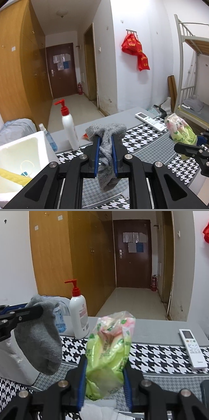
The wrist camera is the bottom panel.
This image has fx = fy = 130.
Query: How much distance separates the camera from pixel column 157, row 399?
Result: 2.4 inches
Query: What's the distance from my viewpoint to the houndstooth cloth at column 158, row 356?
Result: 13.8 inches
Query: Length of the straight line joining the white remote at column 192, row 347 and pixel column 65, row 228?
Result: 60.7 inches
Query: how far between the sock at column 40, row 341 and the houndstooth cloth at column 158, row 356
Result: 12.3 inches
Query: Which has the larger distance to the camera, the sock at column 40, row 341 or the white remote at column 192, row 347?
Result: the white remote
Query: Which is the more distant of the pump bottle at column 78, row 317 and pixel column 151, row 407?
Result: the pump bottle at column 78, row 317
Query: Can you see whether pixel column 94, row 289 or pixel column 65, row 228 is farther from the camera?
Result: pixel column 94, row 289
